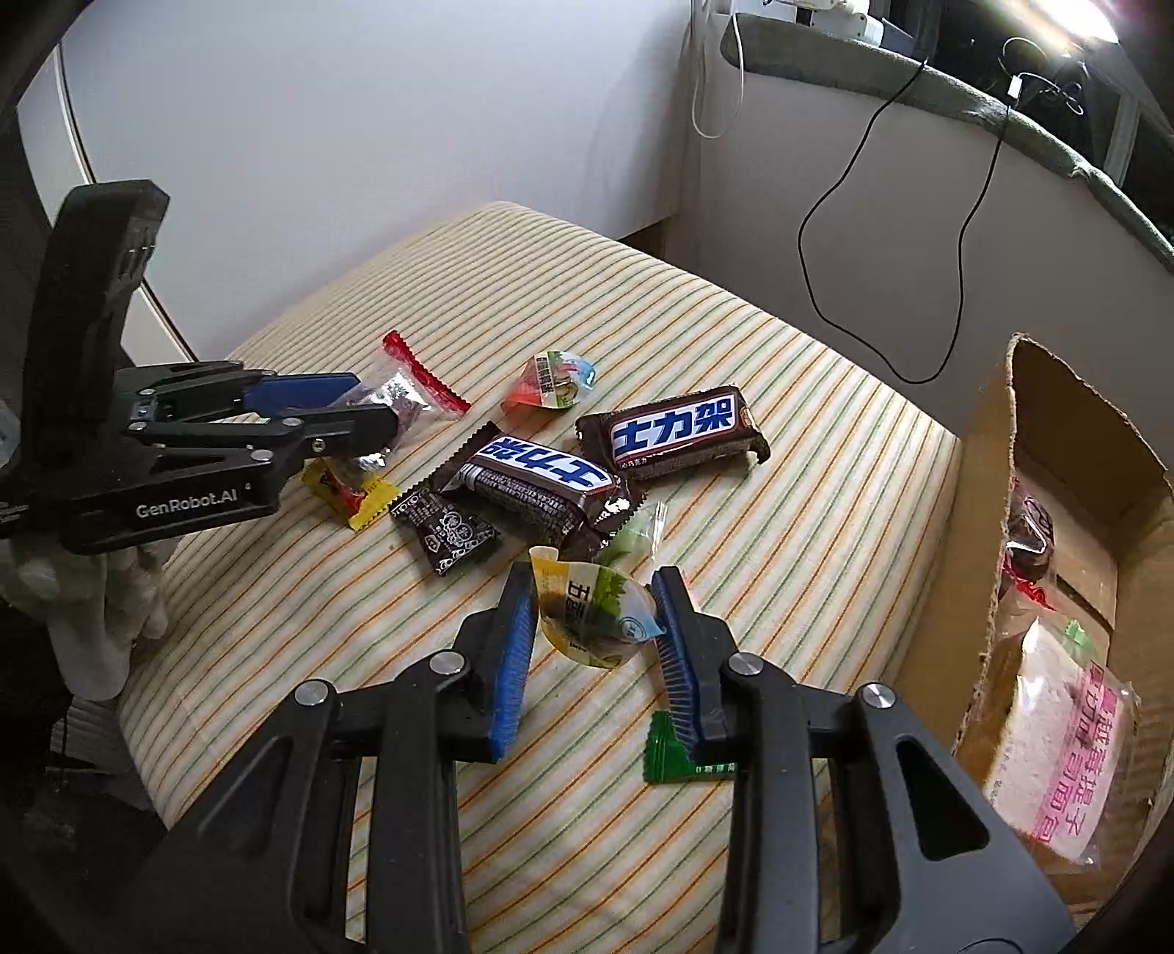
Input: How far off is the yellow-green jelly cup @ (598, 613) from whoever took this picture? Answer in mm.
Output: Close to 99 mm.
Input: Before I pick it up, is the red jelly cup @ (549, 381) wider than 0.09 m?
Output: No.
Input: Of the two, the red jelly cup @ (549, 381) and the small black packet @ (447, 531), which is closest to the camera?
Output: I'd say the small black packet.
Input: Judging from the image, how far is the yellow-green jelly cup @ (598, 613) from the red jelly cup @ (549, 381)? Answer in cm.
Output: Best guess: 12.1 cm.
